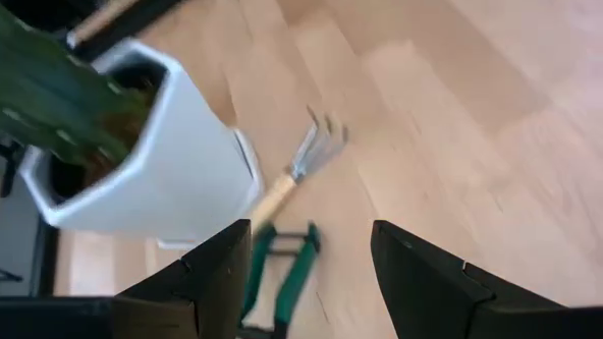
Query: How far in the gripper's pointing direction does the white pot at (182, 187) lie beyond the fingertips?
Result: About 11.1 centimeters along the axis.
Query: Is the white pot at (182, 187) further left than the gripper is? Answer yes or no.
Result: Yes.
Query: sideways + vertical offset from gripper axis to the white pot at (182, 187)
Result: The gripper should go 7.7 centimeters to the left and 2.8 centimeters down.
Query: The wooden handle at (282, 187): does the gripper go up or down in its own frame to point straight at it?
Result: The gripper should go down.
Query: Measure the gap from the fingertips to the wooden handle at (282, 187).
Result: Something like 18.4 centimeters.
